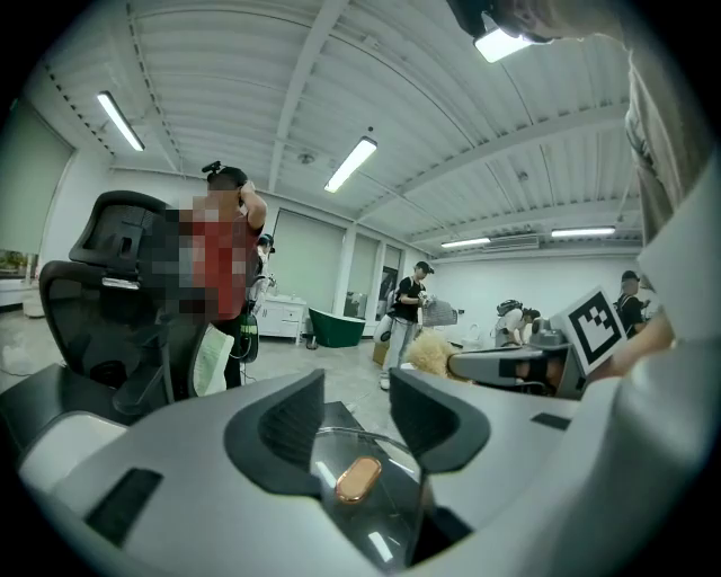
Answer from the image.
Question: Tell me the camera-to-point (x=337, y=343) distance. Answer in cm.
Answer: 310 centimetres

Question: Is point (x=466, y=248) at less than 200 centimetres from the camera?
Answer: no

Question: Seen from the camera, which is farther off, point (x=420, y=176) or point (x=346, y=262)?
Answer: point (x=346, y=262)

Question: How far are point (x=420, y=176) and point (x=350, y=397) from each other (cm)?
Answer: 298 centimetres

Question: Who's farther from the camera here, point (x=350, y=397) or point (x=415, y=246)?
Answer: point (x=415, y=246)

